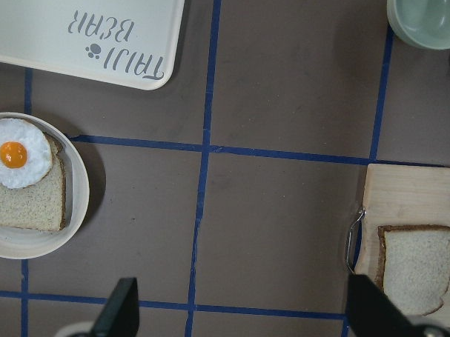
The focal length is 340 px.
Q: For pointing straight at the fried egg, is the needed shift up or down in the camera frame?
A: Up
Q: Does the fried egg lie on the left-hand or right-hand side of the gripper?
A: Left
Q: From the tips of the fingers, how far forward along the approach axis is the fried egg?
A: Approx. 29cm
